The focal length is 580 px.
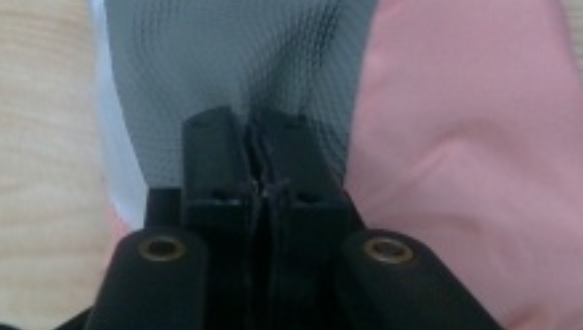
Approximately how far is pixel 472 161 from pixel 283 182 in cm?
5.6

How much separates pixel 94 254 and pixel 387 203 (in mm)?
73

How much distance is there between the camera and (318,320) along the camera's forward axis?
8.4 centimetres

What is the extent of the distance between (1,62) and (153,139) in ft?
0.25

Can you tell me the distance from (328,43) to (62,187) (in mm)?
80

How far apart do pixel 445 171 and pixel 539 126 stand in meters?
0.02

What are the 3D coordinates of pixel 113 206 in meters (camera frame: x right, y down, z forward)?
(-0.045, 0.011, 0.141)

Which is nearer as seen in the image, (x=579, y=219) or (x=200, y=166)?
(x=200, y=166)

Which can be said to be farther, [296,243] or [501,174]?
[501,174]

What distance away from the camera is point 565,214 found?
0.12 m

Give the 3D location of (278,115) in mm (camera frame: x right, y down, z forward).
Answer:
(-3, -10, 112)

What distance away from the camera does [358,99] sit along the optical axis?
137 millimetres

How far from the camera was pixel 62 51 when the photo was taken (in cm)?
16.6

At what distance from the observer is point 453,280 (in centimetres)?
7.3

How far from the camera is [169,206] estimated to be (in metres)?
0.09

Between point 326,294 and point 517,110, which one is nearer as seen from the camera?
point 326,294

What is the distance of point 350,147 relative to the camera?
132 millimetres

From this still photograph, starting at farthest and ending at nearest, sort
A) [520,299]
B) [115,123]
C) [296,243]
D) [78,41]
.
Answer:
[78,41], [115,123], [520,299], [296,243]

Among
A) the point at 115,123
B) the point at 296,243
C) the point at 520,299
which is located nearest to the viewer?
the point at 296,243

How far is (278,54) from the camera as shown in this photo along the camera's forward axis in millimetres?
141

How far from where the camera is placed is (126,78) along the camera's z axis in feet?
0.45

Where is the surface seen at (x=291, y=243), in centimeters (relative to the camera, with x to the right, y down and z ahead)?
(0.0, 1.1, 8.0)

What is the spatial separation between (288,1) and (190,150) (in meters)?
0.07
